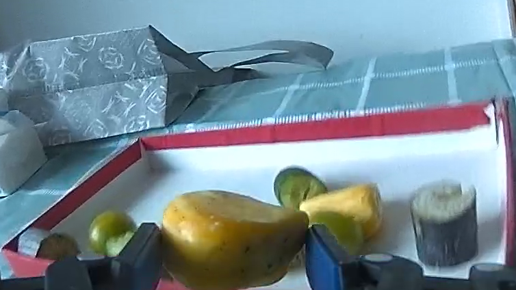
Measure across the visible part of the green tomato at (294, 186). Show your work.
Real size ≈ 2.8 cm
Endpoints: (276, 197), (314, 175)
Apparent size = sqrt((314 - 276)^2 + (197 - 175)^2) = 44 px
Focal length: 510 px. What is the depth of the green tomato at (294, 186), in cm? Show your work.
Distance from the camera = focal length * real size / apparent size = 510 * 2.8 / 44 = 32.5 cm
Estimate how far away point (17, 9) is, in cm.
96.6
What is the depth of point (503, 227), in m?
0.235
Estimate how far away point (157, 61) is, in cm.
55.6
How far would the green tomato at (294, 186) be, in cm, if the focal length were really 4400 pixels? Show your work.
Distance from the camera = focal length * real size / apparent size = 4400 * 2.8 / 44 = 280.0 cm
